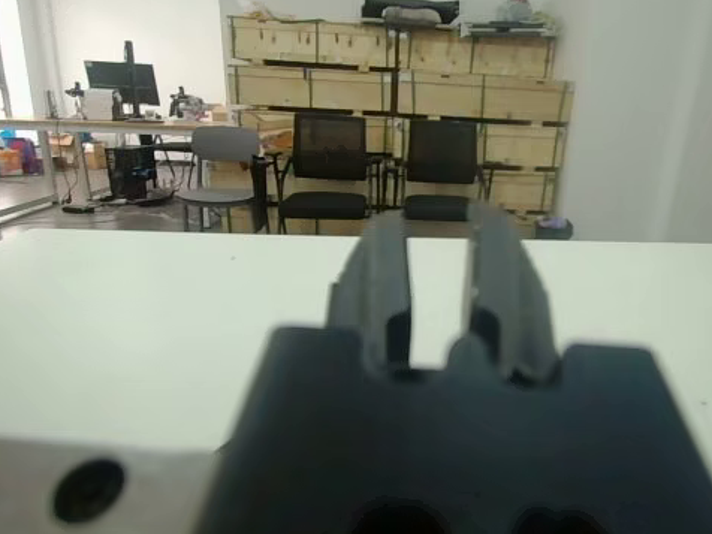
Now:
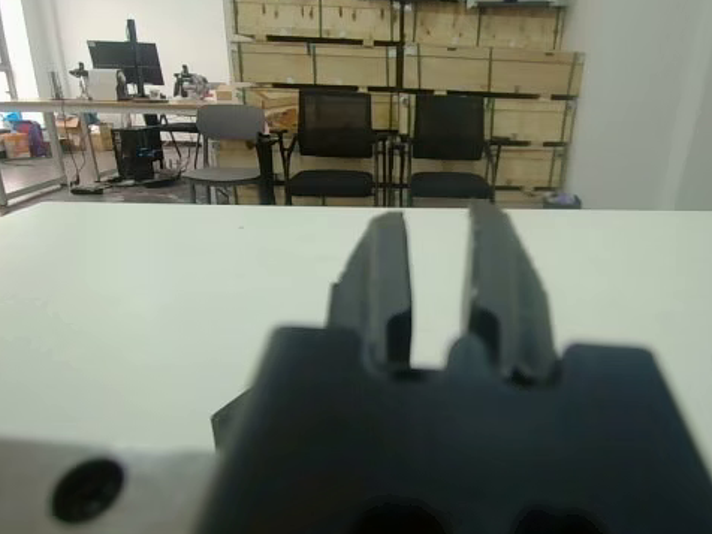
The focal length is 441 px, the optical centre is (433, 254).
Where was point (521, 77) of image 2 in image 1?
[513, 103]
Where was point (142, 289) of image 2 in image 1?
[135, 319]
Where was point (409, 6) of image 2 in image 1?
[404, 34]
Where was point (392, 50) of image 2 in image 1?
[387, 75]
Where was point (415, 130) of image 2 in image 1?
[408, 154]
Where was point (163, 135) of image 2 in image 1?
[157, 154]
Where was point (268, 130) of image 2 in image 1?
[263, 153]
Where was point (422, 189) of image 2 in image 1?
[415, 211]
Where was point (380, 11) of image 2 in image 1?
[376, 38]
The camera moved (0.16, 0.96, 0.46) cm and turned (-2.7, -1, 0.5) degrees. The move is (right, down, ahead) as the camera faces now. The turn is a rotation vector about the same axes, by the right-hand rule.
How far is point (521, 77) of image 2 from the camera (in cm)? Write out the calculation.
Same point in image 1: (513, 103)
Lens distortion: small
With the camera's turn undone = (513, 103) rotated by (2.7, 1, -0.5) degrees = (521, 78)
Shift in y = 78 - 77 = 1 px, too small to triangulate
Depth: about 272.4 cm
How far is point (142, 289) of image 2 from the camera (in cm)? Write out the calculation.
Same point in image 1: (135, 319)
Lens distortion: small
With the camera's turn undone = (135, 319) rotated by (2.7, 1, -0.5) degrees = (148, 300)
Shift in y = 300 - 289 = 11 px
Pixels from centre = 300 - 254 = 46 px
Depth = (focal length * move down - pixels from centre * move ahead) / shift = (441 * 0.96 - 46 * 0.46) / 11 = (423.36 - 21.16) / 11 = 402.2 / 11 = 36.6 cm
